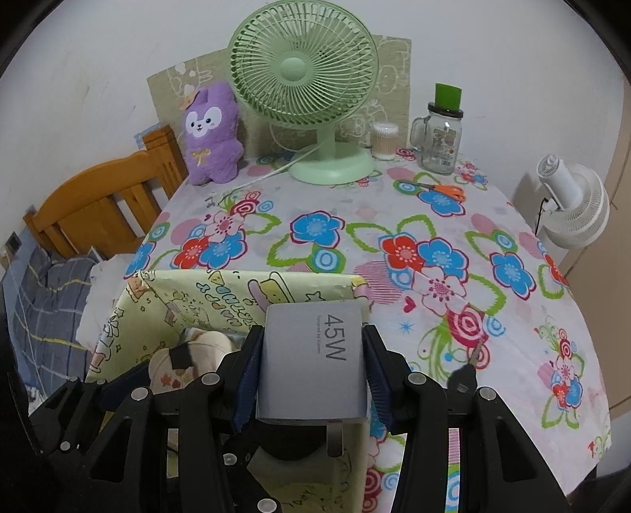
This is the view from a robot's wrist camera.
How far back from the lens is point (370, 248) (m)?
0.301 meters
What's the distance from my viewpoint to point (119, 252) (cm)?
68.4 centimeters
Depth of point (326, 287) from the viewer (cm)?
15.9 centimeters
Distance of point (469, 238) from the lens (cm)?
30.6 centimeters
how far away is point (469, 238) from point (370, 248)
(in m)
0.156 meters
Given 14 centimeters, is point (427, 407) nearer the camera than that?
Yep
